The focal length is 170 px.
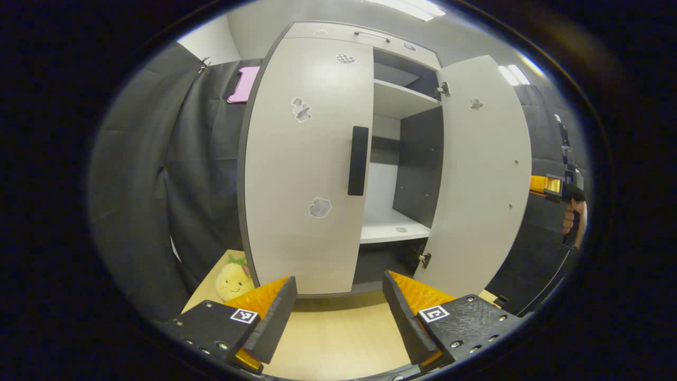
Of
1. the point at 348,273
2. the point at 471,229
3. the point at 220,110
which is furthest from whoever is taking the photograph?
the point at 220,110

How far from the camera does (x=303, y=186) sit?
0.32 m

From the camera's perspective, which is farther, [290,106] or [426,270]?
[426,270]

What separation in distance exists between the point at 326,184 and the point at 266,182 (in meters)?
0.12

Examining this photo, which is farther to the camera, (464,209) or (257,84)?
(464,209)

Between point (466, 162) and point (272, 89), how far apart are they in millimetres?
482

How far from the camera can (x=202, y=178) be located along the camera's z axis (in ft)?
1.93

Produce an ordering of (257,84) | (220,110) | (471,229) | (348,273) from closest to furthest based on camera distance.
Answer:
(257,84) → (471,229) → (348,273) → (220,110)

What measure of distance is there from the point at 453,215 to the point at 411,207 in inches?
8.07

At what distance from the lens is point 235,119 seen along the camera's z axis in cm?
59.8

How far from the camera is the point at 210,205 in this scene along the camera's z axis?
62.0 centimetres

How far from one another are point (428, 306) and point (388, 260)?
1.958ft

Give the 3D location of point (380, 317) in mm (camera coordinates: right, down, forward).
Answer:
(144, 470, 406)

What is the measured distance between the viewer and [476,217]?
29.6 centimetres

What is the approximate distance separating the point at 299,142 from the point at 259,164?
0.09m

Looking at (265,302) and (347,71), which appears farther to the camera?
(347,71)

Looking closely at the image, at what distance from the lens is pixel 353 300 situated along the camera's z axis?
49.6 cm

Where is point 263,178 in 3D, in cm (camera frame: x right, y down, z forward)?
(-14.1, -3.4, 30.0)

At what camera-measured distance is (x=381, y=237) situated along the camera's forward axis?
421mm

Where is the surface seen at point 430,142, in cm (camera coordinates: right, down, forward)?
(30.0, -18.8, 46.2)

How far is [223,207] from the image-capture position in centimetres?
64.7

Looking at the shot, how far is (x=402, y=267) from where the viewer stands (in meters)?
0.57

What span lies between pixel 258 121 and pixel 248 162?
0.09 meters
